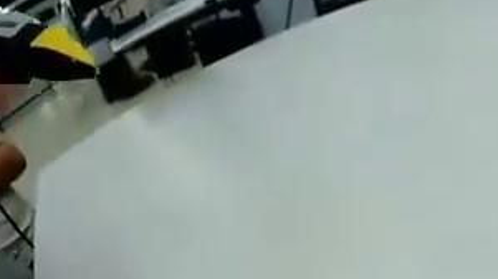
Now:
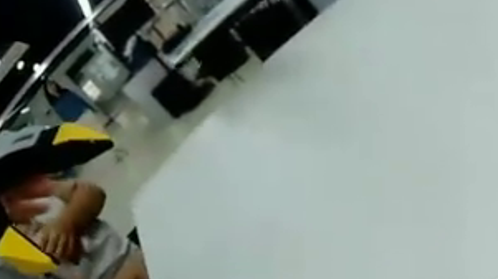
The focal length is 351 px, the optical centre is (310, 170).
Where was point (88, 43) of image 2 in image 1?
[53, 2]
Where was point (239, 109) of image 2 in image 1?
[162, 108]
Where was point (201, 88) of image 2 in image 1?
[141, 80]
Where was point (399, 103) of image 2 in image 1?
[289, 139]
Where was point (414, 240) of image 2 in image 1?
[255, 260]
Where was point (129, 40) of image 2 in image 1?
[91, 12]
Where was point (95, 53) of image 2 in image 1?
[56, 14]
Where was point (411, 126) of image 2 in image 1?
[290, 162]
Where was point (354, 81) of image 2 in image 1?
[261, 110]
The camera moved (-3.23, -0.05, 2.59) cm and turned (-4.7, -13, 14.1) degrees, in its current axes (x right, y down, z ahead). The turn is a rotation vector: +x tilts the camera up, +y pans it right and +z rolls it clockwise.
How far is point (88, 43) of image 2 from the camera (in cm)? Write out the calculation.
In image 1: (53, 2)
Lens distortion: too large to triangulate
Depth ≈ 425.2 cm
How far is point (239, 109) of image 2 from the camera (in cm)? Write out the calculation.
In image 1: (162, 108)
Lens distortion: too large to triangulate
Depth ≈ 49.2 cm
